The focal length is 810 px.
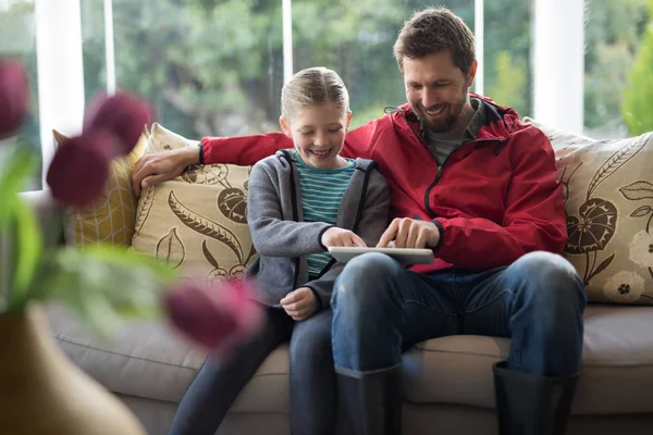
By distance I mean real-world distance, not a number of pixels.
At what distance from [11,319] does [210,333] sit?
19cm

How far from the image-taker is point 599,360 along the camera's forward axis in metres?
1.74

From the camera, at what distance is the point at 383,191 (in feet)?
7.01

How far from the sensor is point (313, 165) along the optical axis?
2.13 metres

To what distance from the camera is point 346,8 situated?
3.46 meters

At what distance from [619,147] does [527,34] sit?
4.27 ft

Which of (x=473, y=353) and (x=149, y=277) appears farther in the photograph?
(x=473, y=353)

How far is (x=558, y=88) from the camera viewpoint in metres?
3.31

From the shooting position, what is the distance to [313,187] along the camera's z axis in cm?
212

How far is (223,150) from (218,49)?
1.28 meters

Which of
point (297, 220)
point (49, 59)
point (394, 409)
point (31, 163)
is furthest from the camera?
point (49, 59)

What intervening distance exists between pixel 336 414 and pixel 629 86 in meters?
2.26

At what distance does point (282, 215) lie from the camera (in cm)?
208

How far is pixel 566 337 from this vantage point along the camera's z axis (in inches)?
63.8

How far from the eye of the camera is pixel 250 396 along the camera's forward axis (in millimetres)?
1793

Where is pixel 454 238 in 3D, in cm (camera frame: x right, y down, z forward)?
(30, 5, 187)

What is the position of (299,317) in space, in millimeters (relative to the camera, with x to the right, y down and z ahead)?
(-62, 231, 1880)

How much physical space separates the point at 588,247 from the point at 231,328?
5.67ft

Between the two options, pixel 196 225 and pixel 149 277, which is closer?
pixel 149 277

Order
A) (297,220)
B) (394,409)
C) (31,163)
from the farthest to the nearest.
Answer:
(297,220)
(394,409)
(31,163)

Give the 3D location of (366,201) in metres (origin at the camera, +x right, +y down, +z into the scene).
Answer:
(0.10, -0.04, 2.10)

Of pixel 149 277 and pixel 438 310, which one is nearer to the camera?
pixel 149 277

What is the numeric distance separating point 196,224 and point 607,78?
6.60 feet
